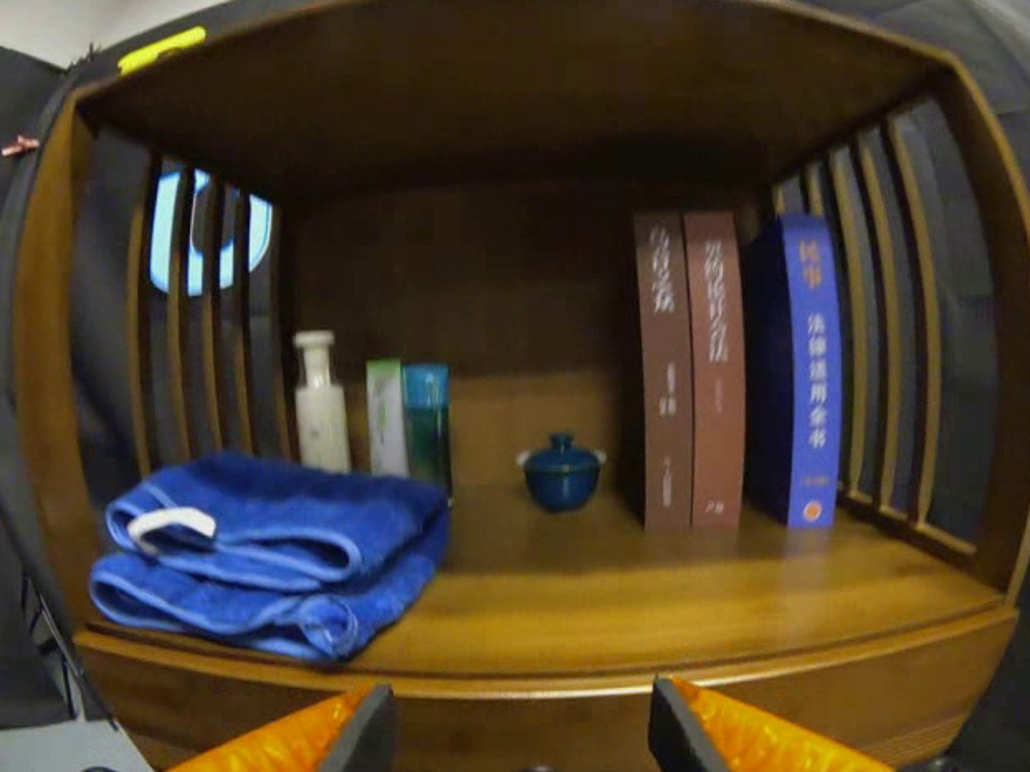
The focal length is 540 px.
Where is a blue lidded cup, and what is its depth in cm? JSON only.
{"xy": [561, 475], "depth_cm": 43.0}
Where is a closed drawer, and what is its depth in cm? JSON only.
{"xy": [447, 751], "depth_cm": 20.8}
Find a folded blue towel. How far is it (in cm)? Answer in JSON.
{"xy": [273, 552], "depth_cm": 24.6}
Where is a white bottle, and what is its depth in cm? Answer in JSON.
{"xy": [319, 404], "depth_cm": 43.1}
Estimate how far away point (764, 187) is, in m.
0.465
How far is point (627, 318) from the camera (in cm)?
51.5
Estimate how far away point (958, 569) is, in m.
0.251
